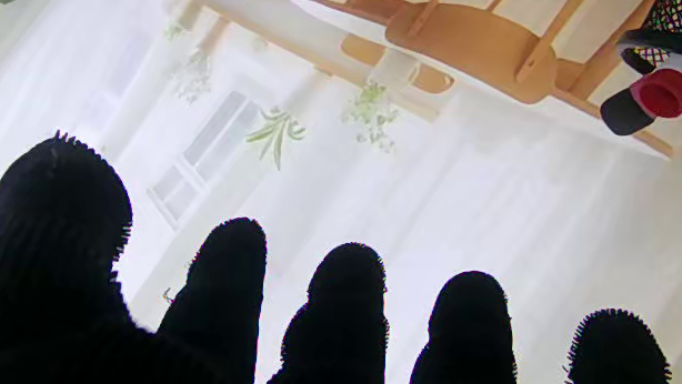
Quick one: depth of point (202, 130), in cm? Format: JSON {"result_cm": 67.1}
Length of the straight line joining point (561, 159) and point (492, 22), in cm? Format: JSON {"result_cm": 13.7}
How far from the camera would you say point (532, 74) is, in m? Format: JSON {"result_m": 0.467}
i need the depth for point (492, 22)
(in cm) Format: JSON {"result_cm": 50.2}
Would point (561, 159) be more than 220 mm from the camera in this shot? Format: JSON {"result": true}
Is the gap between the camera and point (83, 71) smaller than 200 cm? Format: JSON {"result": true}
